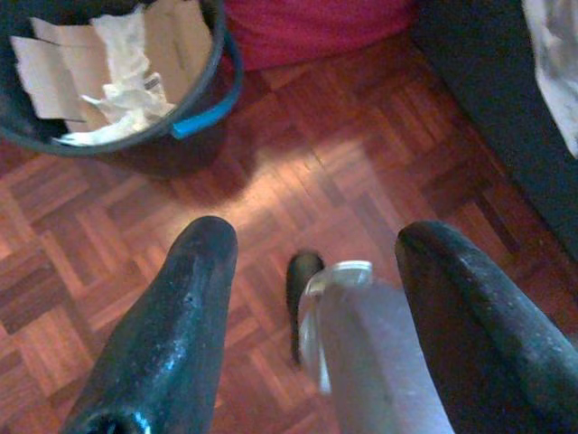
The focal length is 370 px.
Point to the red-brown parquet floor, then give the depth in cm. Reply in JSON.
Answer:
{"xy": [361, 154], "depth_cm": 66.2}

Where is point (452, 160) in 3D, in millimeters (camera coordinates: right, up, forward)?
(307, 104, 667)

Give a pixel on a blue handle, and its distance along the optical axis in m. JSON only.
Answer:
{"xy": [207, 118], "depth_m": 0.404}

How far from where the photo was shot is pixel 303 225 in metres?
0.65

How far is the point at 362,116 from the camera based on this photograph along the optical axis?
0.67 metres

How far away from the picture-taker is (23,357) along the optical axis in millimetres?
612

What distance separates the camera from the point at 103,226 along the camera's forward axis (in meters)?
0.64

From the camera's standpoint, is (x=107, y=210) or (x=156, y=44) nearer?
(x=156, y=44)

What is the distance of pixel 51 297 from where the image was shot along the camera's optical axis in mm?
625

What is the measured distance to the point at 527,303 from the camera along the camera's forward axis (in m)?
0.06

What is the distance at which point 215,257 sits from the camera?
7.8 cm

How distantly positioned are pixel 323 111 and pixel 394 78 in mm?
151

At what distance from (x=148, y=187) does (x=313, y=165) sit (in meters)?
0.30

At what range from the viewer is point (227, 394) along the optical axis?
0.61 m

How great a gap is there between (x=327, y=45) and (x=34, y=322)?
705mm

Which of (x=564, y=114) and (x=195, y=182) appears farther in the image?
(x=195, y=182)

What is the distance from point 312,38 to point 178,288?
63.7 centimetres

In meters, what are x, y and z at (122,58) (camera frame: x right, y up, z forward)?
(-0.239, 0.228, 0.518)

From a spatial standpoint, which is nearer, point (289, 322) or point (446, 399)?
point (446, 399)
